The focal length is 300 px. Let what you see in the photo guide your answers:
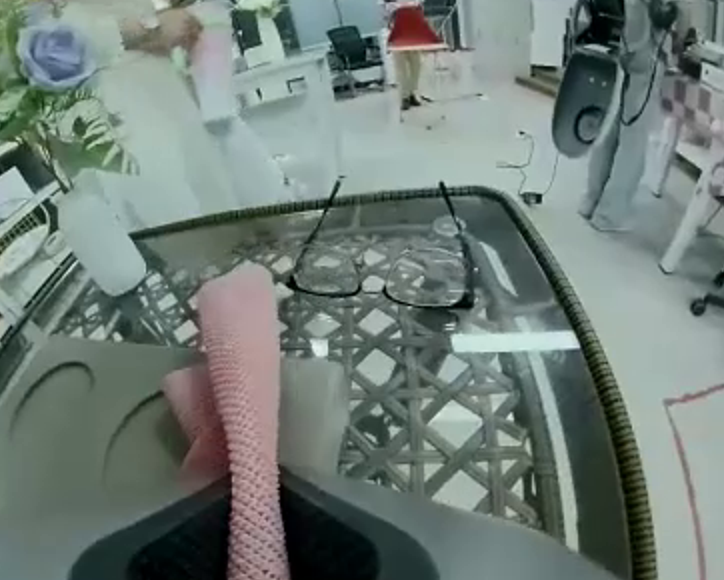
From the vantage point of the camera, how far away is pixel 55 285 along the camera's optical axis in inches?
11.85

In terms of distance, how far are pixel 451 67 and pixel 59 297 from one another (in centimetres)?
506.5

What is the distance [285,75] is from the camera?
3.071 ft

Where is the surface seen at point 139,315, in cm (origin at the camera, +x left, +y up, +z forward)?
(22.8, -2.4, 25.5)

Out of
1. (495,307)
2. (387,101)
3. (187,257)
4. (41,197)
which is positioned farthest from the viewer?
(387,101)

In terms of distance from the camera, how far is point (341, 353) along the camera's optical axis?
0.214m

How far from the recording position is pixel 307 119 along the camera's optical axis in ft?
3.776

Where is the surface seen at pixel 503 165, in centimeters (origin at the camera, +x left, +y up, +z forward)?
(-92.2, 78.2, 191.9)

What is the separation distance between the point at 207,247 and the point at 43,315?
26.6cm

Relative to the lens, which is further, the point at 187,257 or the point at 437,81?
the point at 437,81

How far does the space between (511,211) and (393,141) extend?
7.760 feet

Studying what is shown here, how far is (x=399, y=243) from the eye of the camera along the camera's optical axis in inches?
11.45

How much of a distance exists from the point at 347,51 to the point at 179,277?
4.710 metres

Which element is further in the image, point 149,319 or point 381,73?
point 381,73

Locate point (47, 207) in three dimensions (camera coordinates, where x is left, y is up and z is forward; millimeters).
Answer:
(2160, 675, 1362)

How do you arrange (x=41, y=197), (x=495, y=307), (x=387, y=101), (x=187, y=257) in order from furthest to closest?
(x=387, y=101)
(x=41, y=197)
(x=187, y=257)
(x=495, y=307)

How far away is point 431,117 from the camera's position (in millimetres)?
2808

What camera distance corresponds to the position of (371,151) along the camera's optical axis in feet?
7.489

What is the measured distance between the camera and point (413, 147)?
7.402ft

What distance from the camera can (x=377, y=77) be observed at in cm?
414.0

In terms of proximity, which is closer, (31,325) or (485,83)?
(31,325)

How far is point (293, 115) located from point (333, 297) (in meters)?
1.214

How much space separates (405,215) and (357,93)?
4.724 meters
